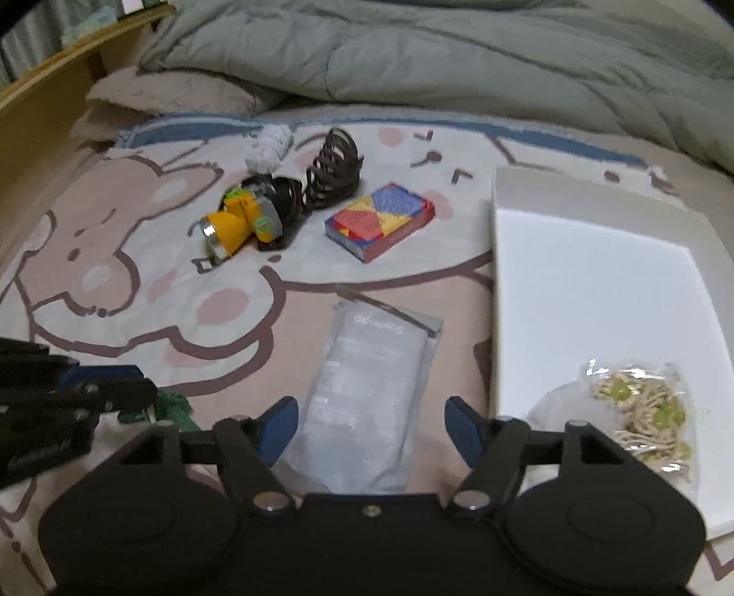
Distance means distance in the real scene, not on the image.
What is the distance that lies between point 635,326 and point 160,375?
0.393m

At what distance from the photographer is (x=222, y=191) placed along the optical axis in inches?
14.92

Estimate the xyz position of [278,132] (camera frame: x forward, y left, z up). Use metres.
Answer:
(0.395, 0.128, 0.249)

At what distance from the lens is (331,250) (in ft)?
1.006

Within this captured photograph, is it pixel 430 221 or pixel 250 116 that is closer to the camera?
pixel 430 221

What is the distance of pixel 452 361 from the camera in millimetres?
230

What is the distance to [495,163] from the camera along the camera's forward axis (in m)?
0.354

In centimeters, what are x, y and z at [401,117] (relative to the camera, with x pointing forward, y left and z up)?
(46.0, -4.1, 30.8)

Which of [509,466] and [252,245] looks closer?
[509,466]

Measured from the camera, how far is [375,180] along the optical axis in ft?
1.174

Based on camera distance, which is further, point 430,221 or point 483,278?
point 430,221

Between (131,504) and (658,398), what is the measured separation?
263 mm

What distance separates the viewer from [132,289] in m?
0.300

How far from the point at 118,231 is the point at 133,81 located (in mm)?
387

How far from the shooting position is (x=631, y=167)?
351mm

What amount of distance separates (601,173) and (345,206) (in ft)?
1.114

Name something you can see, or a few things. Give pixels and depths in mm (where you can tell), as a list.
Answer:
- flat grey sealed pouch (367, 390)
- shallow white box (597, 294): 250 mm

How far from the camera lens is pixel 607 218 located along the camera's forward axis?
290 mm
